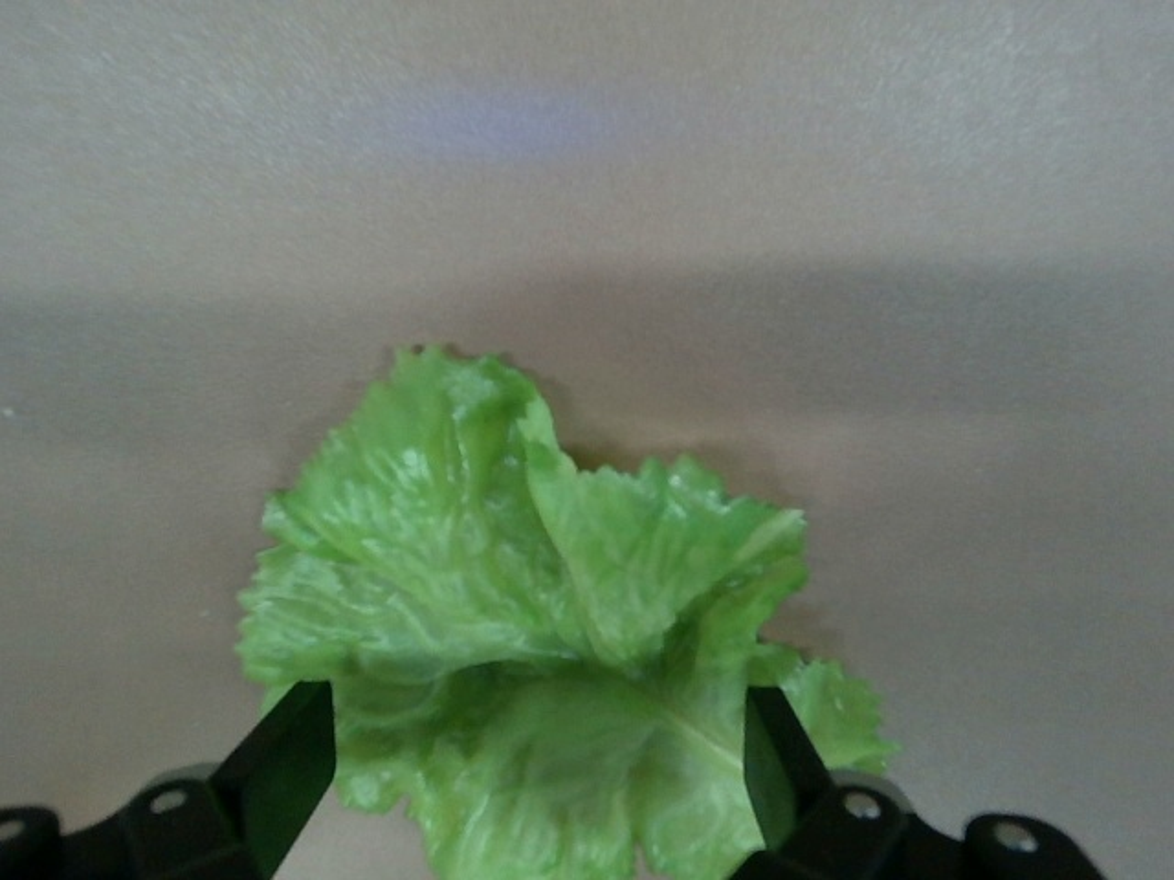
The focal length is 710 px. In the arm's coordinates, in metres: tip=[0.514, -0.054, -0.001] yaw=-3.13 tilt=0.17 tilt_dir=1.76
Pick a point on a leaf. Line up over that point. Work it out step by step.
Leaf: at (551, 622)
Going straight down, the gripper lands at: (545, 701)
Offset right in the picture ≈ 0.002 m
Offset up in the picture ≈ 0.024 m
Picture right, in the arm's axes = (cos(yaw), sin(yaw)) = (cos(-3.13), sin(-3.13)) = (-1.000, -0.012)
Picture up, in the arm's axes = (-sin(yaw), cos(yaw)) = (0.012, -1.000)
Move = offset right · picture right + offset up · picture up = 0.002 · (-1.000, -0.012) + 0.024 · (0.012, -1.000) = (-0.002, -0.024) m
Target = tip + move = (0.514, -0.054) + (-0.002, -0.024) = (0.512, -0.078) m
Distance to move = √((-0.002)² + (-0.024)²) = 0.024 m
Lined up before the move (within 0.02 m)? 0.024 ≥ 0.02, so no
